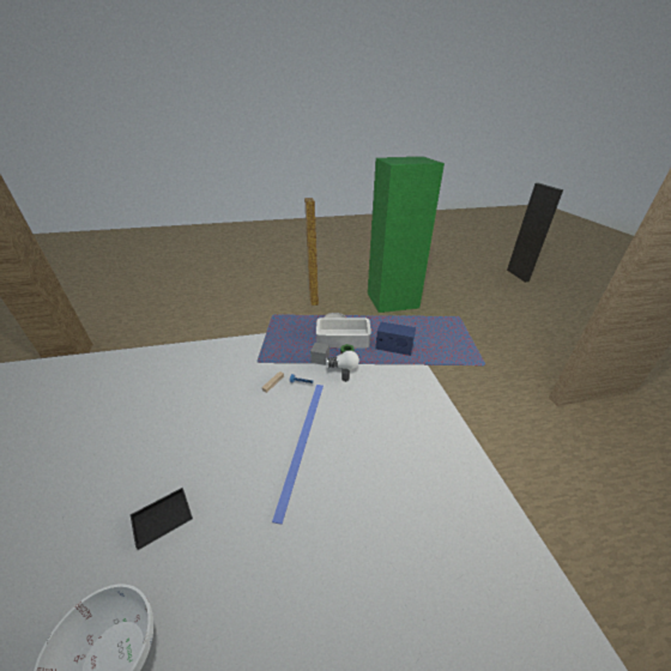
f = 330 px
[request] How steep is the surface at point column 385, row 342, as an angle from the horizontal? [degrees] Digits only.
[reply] 90
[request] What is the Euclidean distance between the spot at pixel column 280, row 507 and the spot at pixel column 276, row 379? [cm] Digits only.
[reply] 28.2
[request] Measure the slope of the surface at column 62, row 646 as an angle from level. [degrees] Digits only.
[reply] 71
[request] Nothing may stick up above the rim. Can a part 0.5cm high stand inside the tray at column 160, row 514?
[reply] Yes.
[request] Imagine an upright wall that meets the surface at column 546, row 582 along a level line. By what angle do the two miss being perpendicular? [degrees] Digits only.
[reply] 0
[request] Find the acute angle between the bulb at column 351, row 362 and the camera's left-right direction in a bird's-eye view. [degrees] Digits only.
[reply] 11
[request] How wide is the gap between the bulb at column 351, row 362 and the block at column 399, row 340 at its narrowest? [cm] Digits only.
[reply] 7.6
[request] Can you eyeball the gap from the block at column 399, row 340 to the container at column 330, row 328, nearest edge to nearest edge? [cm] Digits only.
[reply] 1.6
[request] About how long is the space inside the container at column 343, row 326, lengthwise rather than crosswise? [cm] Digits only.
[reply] 12.4
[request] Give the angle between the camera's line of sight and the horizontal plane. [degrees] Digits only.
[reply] 36
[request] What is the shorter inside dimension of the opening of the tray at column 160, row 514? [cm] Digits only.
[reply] 4.9
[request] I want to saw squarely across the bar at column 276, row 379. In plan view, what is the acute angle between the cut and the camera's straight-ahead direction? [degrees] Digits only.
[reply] 59
